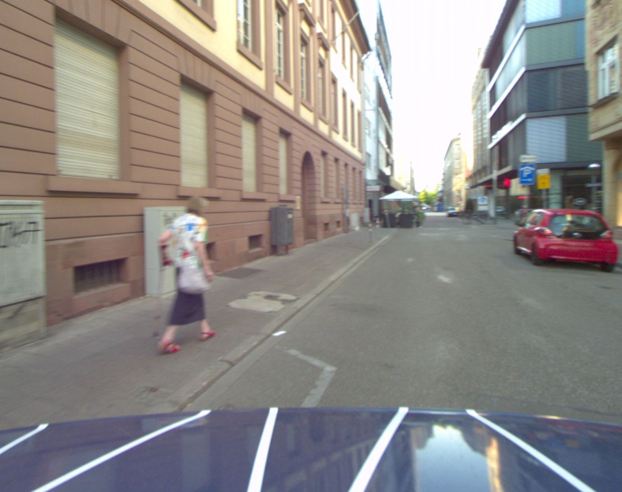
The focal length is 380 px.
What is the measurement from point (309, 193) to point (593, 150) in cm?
2171

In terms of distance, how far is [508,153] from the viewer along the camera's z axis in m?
34.3

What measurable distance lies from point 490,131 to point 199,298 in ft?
149

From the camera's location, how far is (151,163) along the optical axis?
6.21 metres

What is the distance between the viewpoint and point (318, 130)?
54.8 feet

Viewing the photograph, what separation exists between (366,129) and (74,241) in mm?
29048

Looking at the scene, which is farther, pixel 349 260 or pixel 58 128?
pixel 349 260

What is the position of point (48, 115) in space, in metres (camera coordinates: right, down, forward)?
(-3.25, -1.60, 4.31)

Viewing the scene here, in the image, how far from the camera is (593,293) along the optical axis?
795 centimetres

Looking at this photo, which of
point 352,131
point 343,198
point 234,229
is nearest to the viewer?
point 234,229

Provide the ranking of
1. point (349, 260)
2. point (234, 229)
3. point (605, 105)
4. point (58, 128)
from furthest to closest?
point (605, 105) → point (349, 260) → point (234, 229) → point (58, 128)

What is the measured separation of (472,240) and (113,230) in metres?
16.2

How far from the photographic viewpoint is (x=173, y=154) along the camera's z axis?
679cm

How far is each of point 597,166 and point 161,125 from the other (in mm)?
25509

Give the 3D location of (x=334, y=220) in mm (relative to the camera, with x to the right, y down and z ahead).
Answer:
(1060, -1328, 19661)

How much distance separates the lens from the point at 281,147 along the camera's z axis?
12.9m

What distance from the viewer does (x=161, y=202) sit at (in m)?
6.51

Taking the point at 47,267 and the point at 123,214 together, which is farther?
the point at 123,214

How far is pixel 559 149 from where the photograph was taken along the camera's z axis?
27.4 meters

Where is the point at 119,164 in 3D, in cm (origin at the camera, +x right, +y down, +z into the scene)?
(-303, -128, 568)

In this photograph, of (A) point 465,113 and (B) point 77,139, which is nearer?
(B) point 77,139

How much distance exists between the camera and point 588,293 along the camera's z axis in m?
7.99

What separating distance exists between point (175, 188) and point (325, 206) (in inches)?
461
